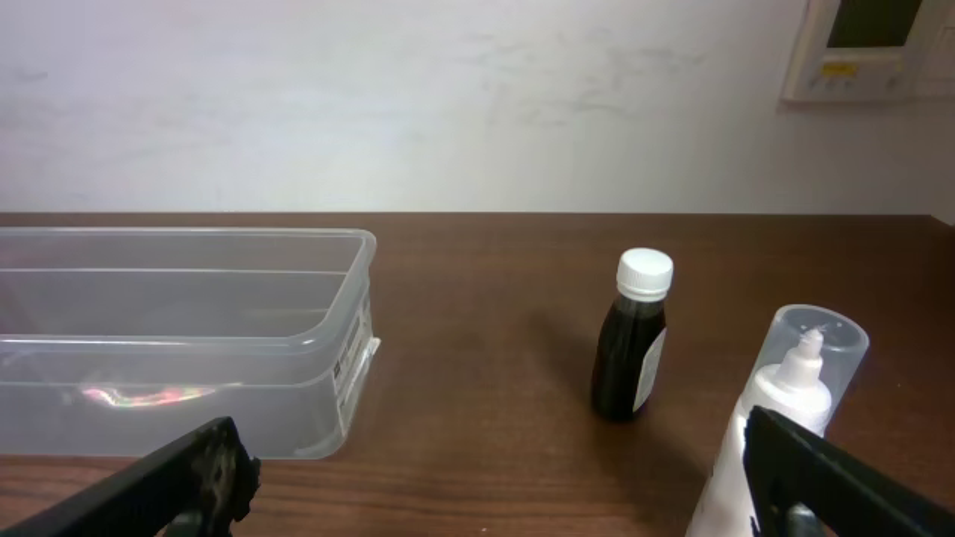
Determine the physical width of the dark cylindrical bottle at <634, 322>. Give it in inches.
1.5 in.
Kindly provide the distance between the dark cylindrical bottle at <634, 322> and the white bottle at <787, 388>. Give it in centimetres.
11.5 cm.
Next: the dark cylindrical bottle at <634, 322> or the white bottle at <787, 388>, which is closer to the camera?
The white bottle.
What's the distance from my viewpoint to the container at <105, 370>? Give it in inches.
10.1 in.
